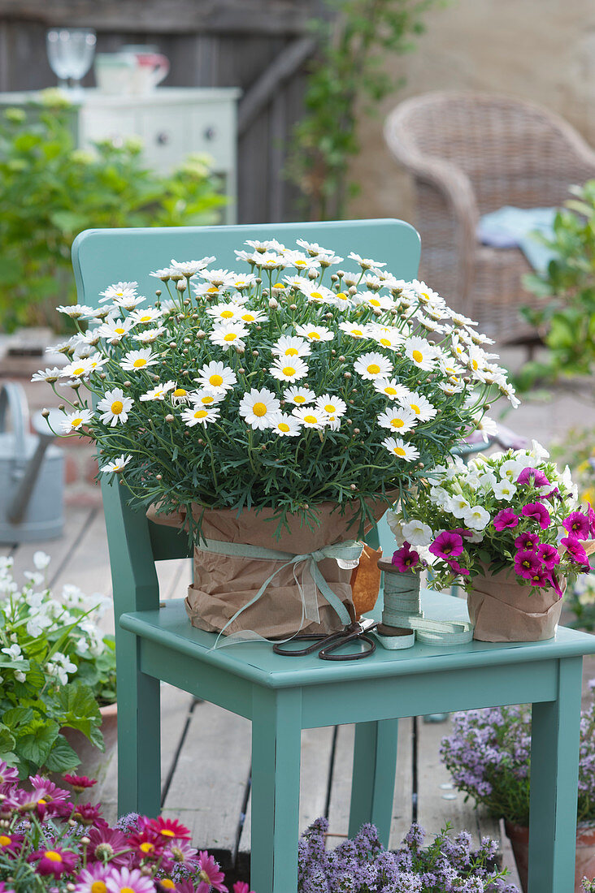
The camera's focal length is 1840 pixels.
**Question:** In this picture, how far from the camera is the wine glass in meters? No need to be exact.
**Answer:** 4.9

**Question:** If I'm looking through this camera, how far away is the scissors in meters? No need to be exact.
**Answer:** 1.9

